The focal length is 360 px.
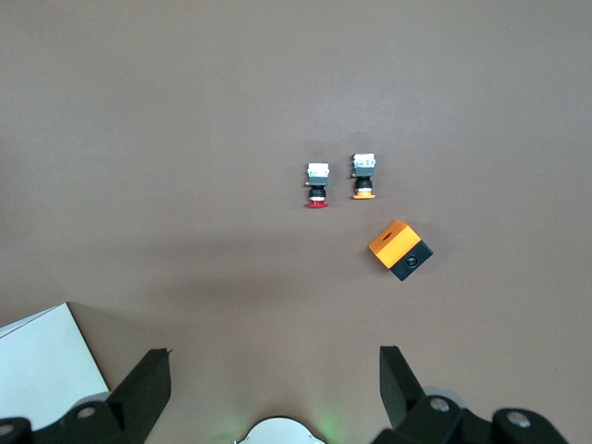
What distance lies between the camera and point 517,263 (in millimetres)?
658

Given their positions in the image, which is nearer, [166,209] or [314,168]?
[314,168]

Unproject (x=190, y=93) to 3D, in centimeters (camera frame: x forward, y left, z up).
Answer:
(62.3, 18.9, 22.6)

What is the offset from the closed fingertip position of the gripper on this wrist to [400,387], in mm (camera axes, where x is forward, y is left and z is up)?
(-45, -45, 5)

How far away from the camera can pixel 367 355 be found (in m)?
0.693

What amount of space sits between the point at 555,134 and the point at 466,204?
19.2 centimetres

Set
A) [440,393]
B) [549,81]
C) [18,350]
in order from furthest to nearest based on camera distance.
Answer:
[440,393]
[549,81]
[18,350]

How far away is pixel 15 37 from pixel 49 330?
20.08 inches

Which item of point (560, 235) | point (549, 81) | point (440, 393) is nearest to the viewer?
point (549, 81)

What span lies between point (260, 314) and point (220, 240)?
16.1 centimetres

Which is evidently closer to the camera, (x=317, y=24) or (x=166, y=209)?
(x=317, y=24)

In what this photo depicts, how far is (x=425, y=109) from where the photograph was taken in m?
0.619

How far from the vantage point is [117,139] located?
25.11 inches

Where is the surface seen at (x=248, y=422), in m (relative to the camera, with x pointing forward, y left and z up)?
(0.721, 0.101, -0.403)

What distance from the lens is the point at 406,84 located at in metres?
0.613

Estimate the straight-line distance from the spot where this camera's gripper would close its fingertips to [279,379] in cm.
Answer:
59.7

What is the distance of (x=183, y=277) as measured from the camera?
0.674 m

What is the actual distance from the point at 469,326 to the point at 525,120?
38.7cm

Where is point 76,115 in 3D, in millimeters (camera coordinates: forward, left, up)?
(632, 395, 193)

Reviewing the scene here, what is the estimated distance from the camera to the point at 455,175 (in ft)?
2.083

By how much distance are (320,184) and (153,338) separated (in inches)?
17.33

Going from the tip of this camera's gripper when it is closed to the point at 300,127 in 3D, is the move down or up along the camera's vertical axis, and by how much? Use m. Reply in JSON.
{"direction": "up", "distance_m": 0.229}

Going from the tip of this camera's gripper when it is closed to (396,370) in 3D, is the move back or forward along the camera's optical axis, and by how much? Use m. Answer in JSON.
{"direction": "back", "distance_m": 0.035}

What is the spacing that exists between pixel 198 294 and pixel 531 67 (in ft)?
2.346

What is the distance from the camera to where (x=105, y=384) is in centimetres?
70.7

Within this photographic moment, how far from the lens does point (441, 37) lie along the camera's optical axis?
23.59 inches

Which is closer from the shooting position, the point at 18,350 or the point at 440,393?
the point at 18,350
